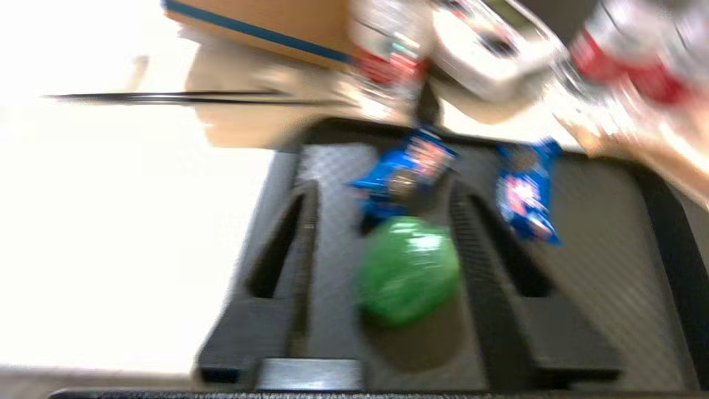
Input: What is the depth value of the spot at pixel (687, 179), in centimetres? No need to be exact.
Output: About 44 cm from the camera.
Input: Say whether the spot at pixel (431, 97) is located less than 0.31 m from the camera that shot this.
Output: No.
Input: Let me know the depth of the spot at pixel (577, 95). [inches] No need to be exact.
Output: 20 in or so.
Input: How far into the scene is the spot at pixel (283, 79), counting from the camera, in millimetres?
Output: Roughly 479 mm from the viewpoint.
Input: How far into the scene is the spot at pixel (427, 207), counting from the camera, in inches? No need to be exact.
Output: Its depth is about 16 in.
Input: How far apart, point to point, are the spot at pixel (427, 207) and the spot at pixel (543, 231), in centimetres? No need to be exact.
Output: Estimated: 12 cm.
